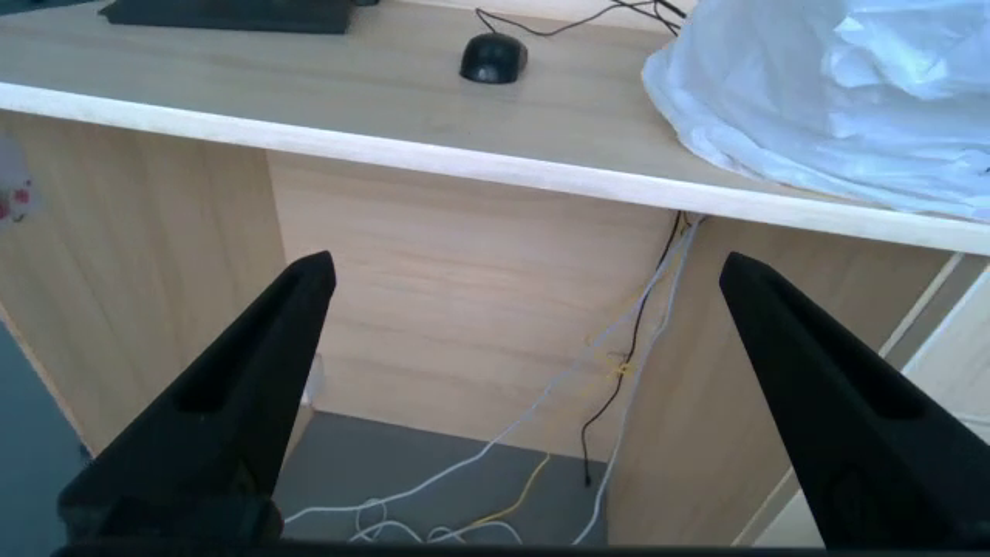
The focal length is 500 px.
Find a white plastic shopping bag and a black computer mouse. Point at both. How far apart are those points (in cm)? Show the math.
White plastic shopping bag: at (823, 93), depth ≈ 24.9 cm
Black computer mouse: at (492, 62), depth ≈ 41.6 cm
Difference in the image plane ≈ 18.9 cm
Depth difference = 41.6 - 24.9 = 16.7 cm
Distance = √(difference in the image plane² + depth difference²) = √(18.9² + 16.7²) = 25.2 cm
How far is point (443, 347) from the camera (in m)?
1.048
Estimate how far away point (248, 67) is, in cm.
41.2
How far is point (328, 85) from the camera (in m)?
0.391
